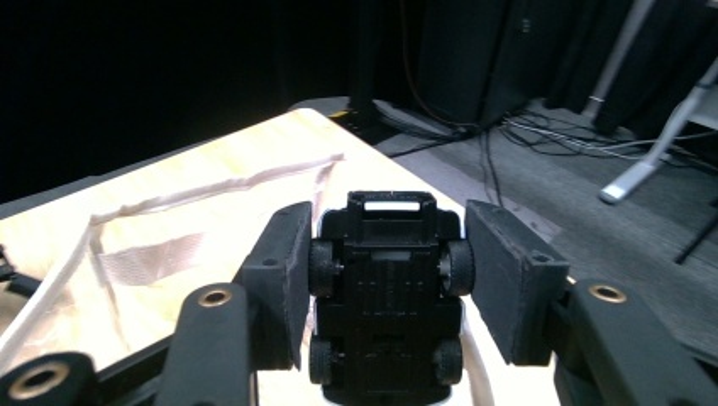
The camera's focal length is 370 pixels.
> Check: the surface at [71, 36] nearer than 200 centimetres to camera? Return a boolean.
True
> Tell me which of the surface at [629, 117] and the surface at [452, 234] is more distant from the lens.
The surface at [629, 117].
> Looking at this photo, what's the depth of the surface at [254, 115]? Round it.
About 136 centimetres.
